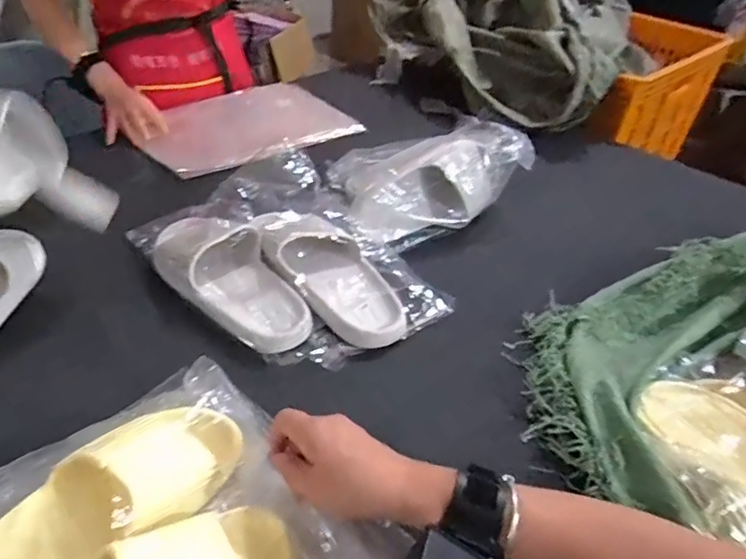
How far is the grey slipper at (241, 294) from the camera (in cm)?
67.2
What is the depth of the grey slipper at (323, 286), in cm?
67.1
